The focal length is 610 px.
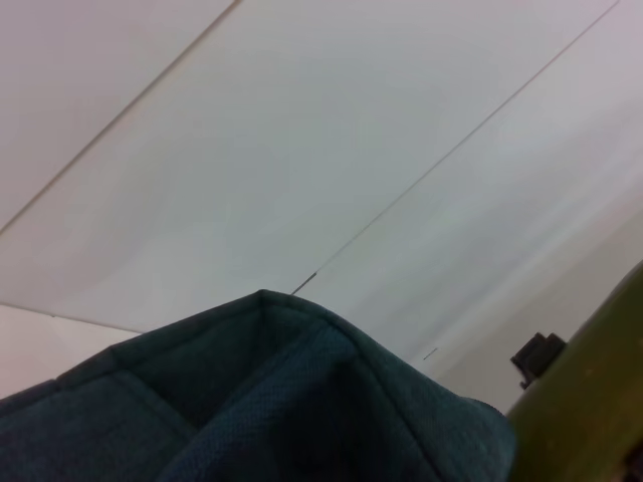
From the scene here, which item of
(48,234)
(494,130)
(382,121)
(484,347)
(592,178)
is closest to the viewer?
(48,234)

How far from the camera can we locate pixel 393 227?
72.4cm

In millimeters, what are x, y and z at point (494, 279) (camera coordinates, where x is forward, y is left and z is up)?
(1194, -349, -70)

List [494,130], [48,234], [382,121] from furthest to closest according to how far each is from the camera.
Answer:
[494,130] > [382,121] > [48,234]

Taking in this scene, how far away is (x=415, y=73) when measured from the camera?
51.7cm

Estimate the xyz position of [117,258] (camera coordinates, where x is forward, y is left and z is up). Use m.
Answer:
(0.480, 0.155, -0.012)

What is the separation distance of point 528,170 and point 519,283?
1.846ft

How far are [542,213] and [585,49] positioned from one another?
0.41 m

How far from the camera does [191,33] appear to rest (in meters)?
0.36

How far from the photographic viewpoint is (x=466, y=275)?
1.06m

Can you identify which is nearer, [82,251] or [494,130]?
[82,251]

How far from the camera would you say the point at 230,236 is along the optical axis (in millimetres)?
543

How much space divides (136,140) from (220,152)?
0.231 ft

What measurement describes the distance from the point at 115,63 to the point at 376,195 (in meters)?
0.34

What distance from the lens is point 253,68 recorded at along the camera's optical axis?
16.08 inches

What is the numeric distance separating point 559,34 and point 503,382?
1170 mm

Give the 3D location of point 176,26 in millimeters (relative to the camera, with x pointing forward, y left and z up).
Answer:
(351, 79, 124)

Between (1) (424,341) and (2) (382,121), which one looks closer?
(2) (382,121)

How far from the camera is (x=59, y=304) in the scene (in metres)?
0.49

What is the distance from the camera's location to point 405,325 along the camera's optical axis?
107.0cm

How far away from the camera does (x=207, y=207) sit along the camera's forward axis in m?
0.49

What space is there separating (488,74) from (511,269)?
0.70 m
